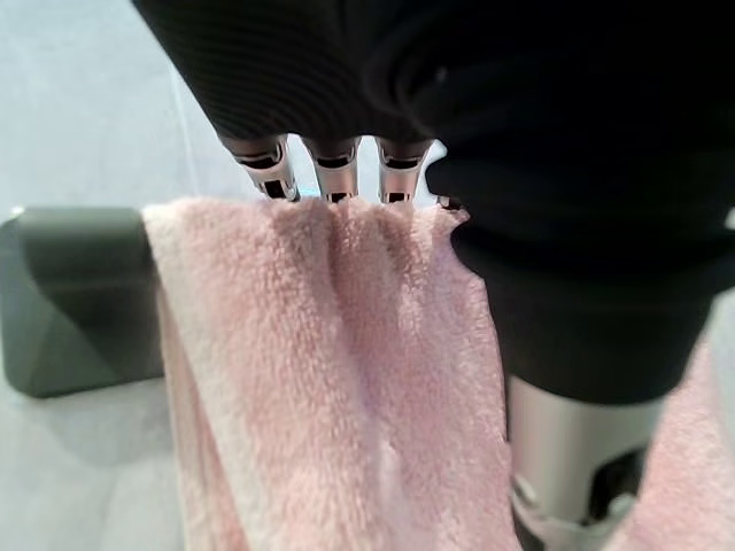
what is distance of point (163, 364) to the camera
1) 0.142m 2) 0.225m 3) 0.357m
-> 1
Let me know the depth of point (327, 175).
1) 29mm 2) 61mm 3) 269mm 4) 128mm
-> 4
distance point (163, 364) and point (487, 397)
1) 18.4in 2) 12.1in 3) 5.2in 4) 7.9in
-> 3
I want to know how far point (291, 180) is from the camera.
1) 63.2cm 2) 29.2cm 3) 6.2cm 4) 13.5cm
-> 4
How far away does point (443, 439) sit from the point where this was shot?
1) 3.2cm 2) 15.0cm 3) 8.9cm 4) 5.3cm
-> 2
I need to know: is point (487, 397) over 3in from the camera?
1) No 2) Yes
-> 2
